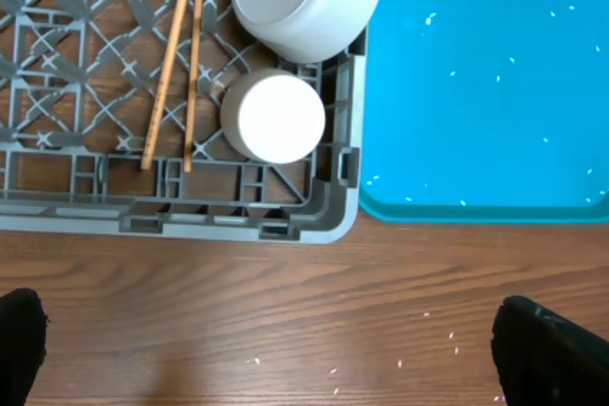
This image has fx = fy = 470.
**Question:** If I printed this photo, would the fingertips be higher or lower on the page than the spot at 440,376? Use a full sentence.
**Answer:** In the photo, the fingertips appear higher than the spot at 440,376.

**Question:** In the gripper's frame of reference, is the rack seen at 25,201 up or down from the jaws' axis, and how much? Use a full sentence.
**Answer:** The up/down offset of the rack seen at 25,201 from the tool axis, in the gripper's frame, is 4.6 inches down.

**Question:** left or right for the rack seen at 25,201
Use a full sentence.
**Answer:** In this image, the rack seen at 25,201 sits on the gripper's left.

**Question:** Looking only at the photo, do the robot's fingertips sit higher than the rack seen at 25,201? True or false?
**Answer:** False.

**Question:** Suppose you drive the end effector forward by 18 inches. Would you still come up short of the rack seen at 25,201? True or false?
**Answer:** False

